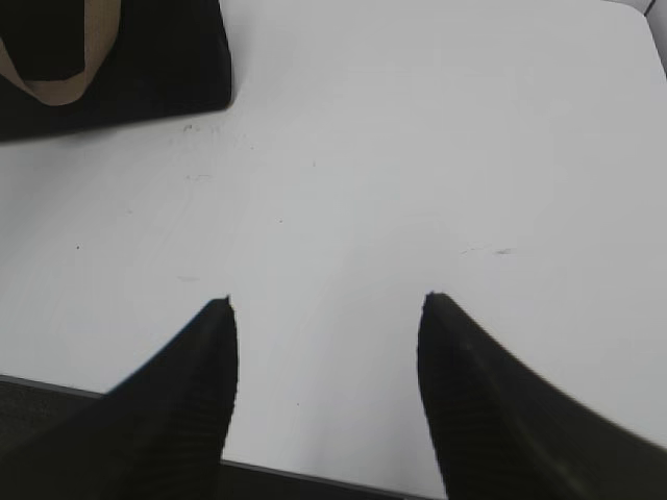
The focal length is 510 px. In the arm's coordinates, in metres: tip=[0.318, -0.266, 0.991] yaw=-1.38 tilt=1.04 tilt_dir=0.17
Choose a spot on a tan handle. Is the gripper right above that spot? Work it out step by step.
Tan handle: at (100, 20)
Spot straight below the gripper: (315, 491)
Error right in the image ~ -0.161 m
Error up in the image ~ 0.305 m
Image right, in the arm's axes = (cos(yaw), sin(yaw)) = (cos(-1.38), sin(-1.38)) = (0.190, -0.982)
Image up, in the arm's axes = (-sin(yaw), cos(yaw)) = (0.982, 0.190)
Move = error right * image right + error up * image up = -0.161 * (0.190, -0.982) + 0.305 * (0.982, 0.190) = (0.269, 0.216) m
Target = tip + move = (0.318, -0.266) + (0.269, 0.216) = (0.587, -0.050) m
Distance to move = sqrt(0.269**2 + 0.216**2) = 0.345 m
Lined up (within 0.02 m)? 0.345 >= 0.02, so no
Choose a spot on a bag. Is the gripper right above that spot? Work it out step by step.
Bag: at (54, 67)
Spot straight below the gripper: (315, 491)
Error right in the image ~ -0.204 m
Error up in the image ~ 0.293 m
Image right, in the arm's axes = (cos(yaw), sin(yaw)) = (cos(-1.38), sin(-1.38)) = (0.190, -0.982)
Image up, in the arm's axes = (-sin(yaw), cos(yaw)) = (0.982, 0.190)
Move = error right * image right + error up * image up = -0.204 * (0.190, -0.982) + 0.293 * (0.982, 0.190) = (0.249, 0.256) m
Target = tip + move = (0.318, -0.266) + (0.249, 0.256) = (0.567, -0.010) m
Distance to move = sqrt(0.249**2 + 0.256**2) = 0.357 m
Lined up (within 0.02 m)? 0.357 >= 0.02, so no
